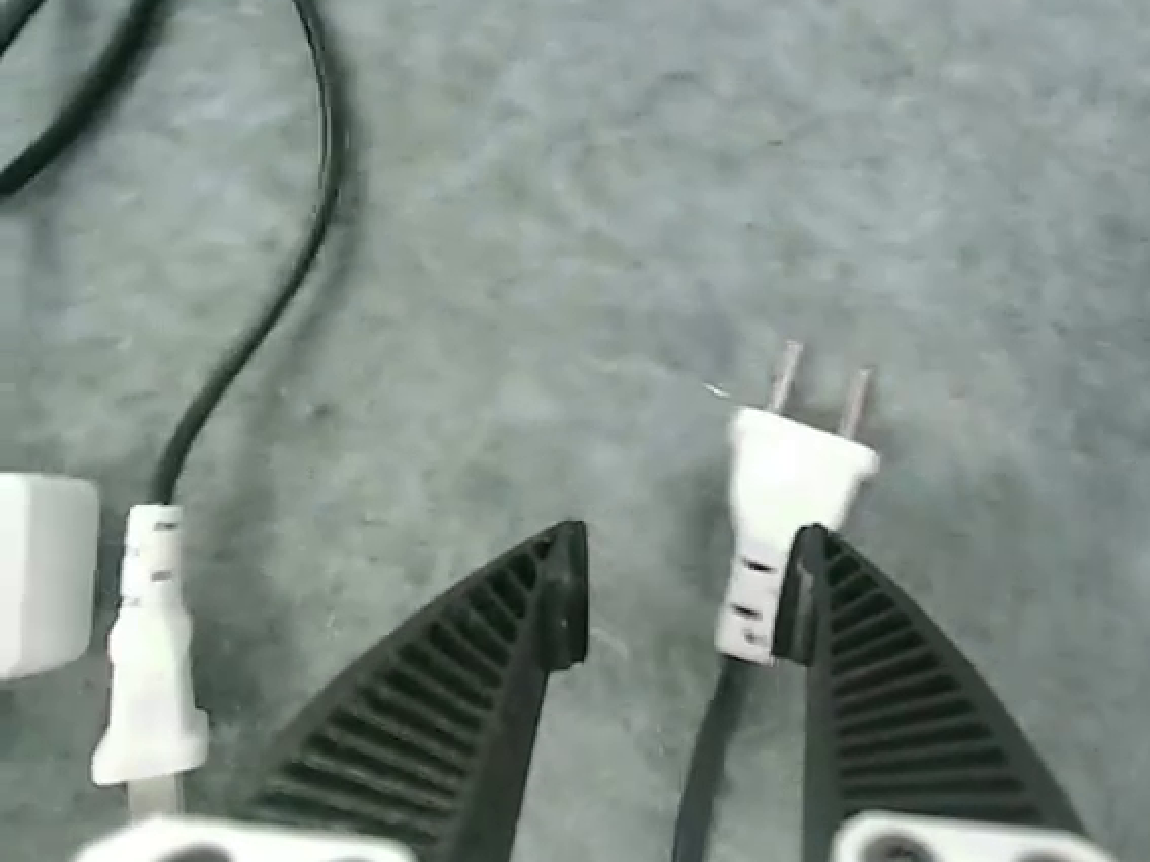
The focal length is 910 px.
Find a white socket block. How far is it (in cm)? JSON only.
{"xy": [35, 572], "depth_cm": 13.9}
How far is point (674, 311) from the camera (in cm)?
17.7
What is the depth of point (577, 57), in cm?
18.7
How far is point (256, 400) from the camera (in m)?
0.167
